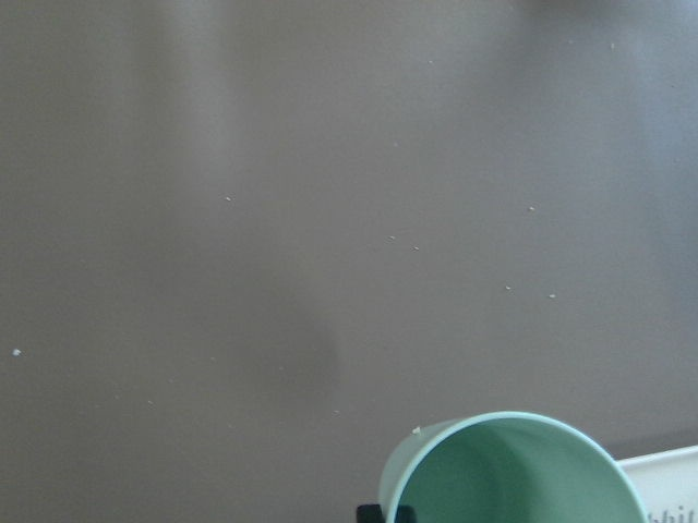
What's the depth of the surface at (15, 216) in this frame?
30.5 cm

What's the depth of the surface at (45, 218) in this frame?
30.7 cm

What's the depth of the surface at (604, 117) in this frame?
37.1 cm

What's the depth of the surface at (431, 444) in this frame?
19.3 cm

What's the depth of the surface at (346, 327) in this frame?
32.0 cm

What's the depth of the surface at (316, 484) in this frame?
30.1 cm

